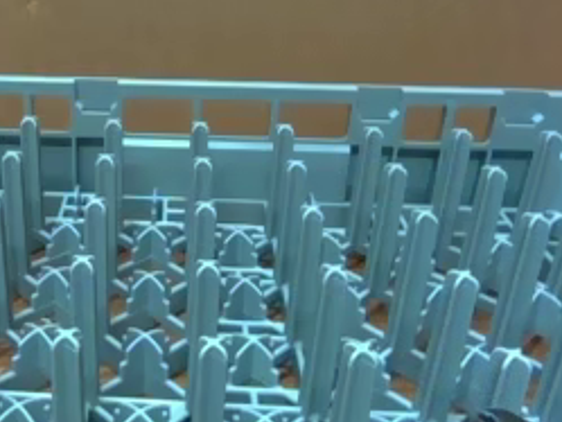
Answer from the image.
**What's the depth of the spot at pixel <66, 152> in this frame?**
Depth: 498 millimetres.

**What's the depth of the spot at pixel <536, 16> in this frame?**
Depth: 604 millimetres.

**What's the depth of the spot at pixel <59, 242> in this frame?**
Depth: 452 millimetres.

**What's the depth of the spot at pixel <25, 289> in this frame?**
Depth: 432 millimetres.

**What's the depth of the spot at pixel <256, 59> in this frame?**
Depth: 593 millimetres.

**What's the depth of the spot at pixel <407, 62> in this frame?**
Depth: 607 millimetres.

